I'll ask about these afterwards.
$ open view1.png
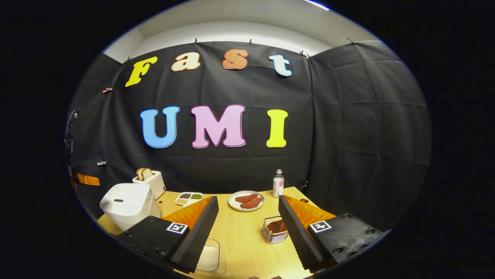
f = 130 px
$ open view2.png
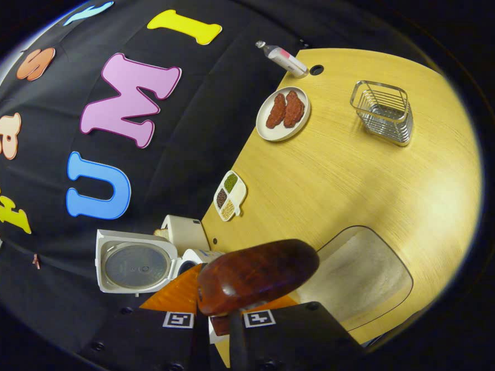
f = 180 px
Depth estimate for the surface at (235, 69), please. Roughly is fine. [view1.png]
I'd estimate 81 centimeters.
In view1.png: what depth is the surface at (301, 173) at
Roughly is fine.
Its depth is about 104 centimeters.
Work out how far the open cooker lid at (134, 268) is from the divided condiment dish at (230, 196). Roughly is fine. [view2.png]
Roughly 42 centimeters in a straight line.
